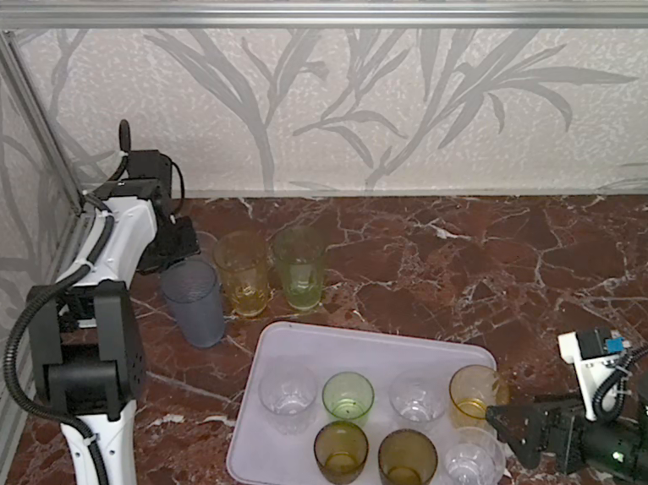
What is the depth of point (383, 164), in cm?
123.5
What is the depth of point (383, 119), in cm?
115.2
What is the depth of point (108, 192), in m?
0.778
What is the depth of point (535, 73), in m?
1.076
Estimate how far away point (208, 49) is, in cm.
103.6
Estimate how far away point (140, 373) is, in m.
0.644
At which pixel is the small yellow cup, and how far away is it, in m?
(469, 397), 0.929 m
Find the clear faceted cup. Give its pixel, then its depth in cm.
(288, 388), 89.8 cm
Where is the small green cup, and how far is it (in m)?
(346, 395), 0.930 m
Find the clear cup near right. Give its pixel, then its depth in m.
(417, 400), 0.955 m
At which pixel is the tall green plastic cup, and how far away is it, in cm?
(301, 267), 100.0 cm
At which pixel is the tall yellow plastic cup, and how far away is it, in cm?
(248, 276), 99.8 cm
